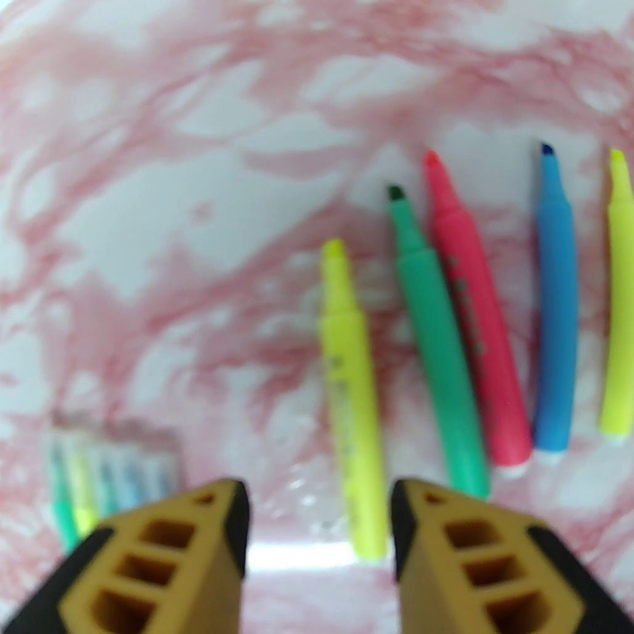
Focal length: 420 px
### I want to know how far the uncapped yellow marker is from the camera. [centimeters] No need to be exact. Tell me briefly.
Looks like 13 centimetres.

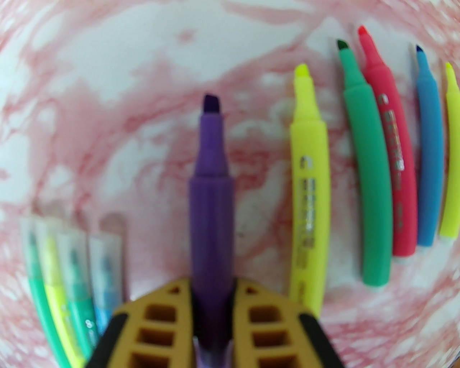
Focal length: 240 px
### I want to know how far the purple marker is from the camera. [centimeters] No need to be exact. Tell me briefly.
Looks like 7 centimetres.

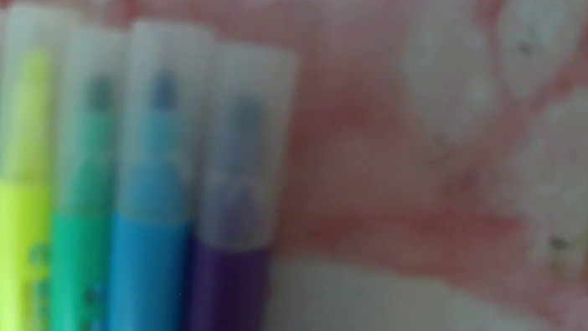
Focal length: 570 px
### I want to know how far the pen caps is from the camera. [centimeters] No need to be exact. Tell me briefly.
Looks like 10 centimetres.

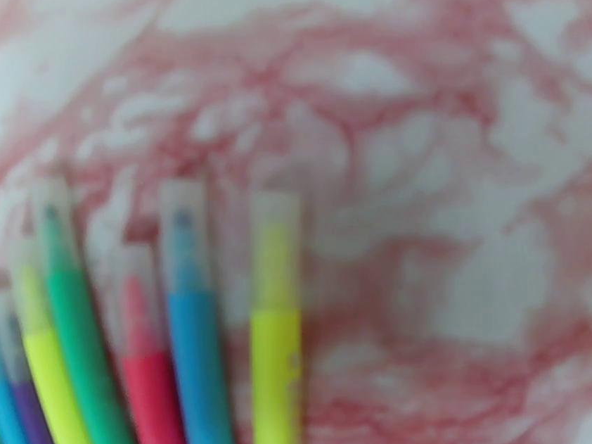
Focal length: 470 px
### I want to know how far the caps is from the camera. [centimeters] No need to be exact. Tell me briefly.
Looks like 15 centimetres.

